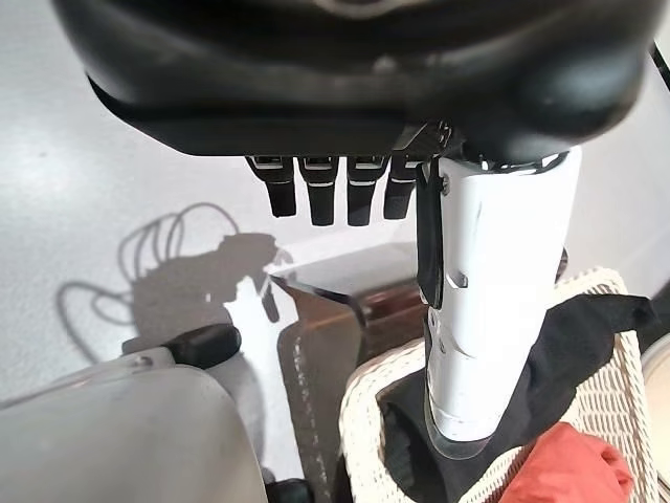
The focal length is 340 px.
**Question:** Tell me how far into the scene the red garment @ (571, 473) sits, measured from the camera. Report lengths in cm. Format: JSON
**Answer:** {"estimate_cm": 34.5}

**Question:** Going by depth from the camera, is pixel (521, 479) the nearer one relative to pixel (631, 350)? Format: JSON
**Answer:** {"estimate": true}

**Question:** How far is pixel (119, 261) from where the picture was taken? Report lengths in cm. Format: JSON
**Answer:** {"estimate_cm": 51.3}

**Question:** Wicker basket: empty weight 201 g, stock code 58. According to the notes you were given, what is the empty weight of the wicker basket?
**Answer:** 201 g

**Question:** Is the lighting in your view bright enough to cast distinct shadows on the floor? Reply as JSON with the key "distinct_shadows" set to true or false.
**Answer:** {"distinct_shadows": true}

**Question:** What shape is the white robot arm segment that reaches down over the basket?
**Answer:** It is long and roughly cylindrical, like a tube.

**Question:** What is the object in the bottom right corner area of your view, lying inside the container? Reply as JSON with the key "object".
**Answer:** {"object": "red cloth"}

